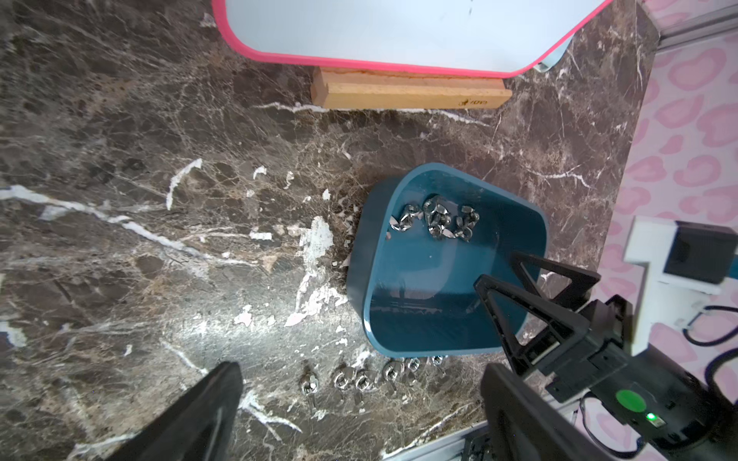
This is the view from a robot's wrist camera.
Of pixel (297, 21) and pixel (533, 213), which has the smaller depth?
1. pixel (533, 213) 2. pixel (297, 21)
2.

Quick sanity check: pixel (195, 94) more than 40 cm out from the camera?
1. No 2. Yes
1.

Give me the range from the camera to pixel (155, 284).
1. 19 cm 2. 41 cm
1.

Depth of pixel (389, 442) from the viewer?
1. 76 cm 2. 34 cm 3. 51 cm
2.

